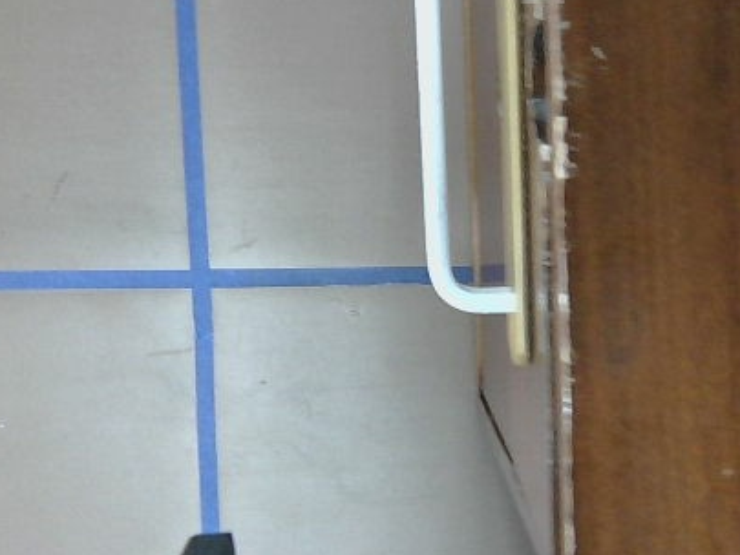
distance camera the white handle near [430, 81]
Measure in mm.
297
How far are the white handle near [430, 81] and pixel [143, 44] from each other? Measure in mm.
207
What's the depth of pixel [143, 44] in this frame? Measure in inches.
17.4
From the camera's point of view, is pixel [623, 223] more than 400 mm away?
No.
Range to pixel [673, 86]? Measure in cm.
24.2
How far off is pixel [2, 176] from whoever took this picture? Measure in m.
0.452
